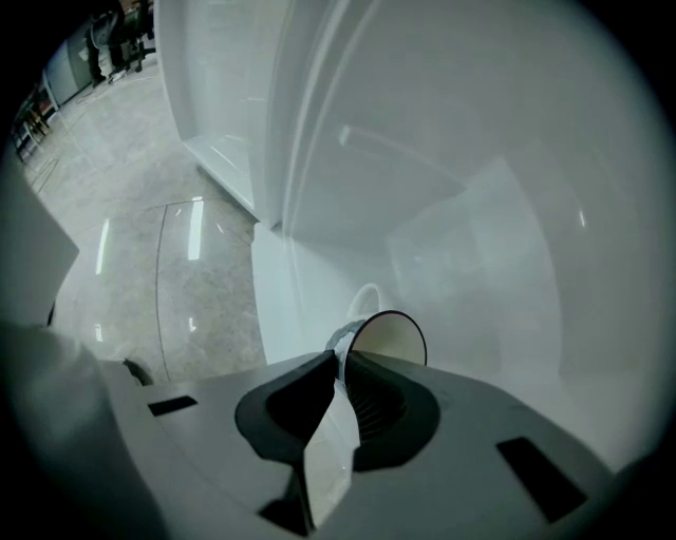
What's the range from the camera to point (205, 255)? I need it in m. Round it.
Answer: about 0.21 m
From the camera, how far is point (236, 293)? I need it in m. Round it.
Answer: about 0.22 m
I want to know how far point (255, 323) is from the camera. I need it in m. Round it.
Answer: about 0.22 m
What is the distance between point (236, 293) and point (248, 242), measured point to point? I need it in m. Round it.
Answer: about 0.09 m
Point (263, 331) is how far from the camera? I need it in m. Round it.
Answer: about 0.22 m
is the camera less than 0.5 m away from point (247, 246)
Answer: yep
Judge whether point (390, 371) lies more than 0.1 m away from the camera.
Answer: nope
